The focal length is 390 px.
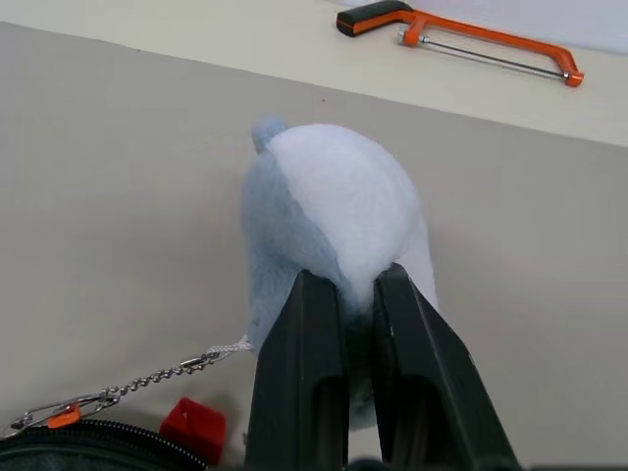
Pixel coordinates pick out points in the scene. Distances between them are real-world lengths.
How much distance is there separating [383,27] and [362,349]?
0.428 metres

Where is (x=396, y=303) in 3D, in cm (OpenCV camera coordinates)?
(1.6, 1.2, 7.0)

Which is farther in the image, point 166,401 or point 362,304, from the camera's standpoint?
point 166,401

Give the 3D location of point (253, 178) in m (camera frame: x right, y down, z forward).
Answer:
(-0.015, -0.015, 0.103)

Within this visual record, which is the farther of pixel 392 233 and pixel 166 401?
pixel 166 401

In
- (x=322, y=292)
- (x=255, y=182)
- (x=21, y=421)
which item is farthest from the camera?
(x=21, y=421)

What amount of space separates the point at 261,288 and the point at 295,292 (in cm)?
2.8

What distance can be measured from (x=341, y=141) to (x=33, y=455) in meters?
0.144

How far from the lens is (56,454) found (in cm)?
13.0

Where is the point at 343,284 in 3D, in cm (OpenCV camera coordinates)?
(0.7, 1.0, 7.5)

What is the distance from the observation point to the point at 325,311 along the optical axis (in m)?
0.069

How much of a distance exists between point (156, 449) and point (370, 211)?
0.388 feet

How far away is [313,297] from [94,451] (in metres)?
0.113

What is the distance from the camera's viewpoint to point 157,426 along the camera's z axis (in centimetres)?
14.8

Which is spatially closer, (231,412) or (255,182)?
(255,182)

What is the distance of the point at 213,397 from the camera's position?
0.154 meters

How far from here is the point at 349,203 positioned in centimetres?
8.5

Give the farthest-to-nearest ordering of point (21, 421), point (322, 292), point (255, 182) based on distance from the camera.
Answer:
point (21, 421) > point (255, 182) > point (322, 292)

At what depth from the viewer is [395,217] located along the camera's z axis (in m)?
0.088

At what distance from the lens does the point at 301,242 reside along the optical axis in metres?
0.085

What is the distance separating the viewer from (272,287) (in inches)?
3.76

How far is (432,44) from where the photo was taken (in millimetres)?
408

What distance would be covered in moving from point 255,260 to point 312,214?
2.6 cm
